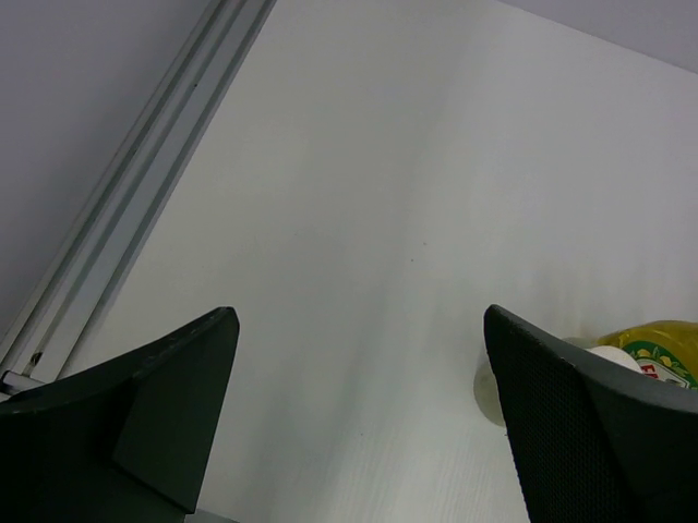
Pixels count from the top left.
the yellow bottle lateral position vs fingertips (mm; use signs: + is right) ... +258
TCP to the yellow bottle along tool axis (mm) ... 95
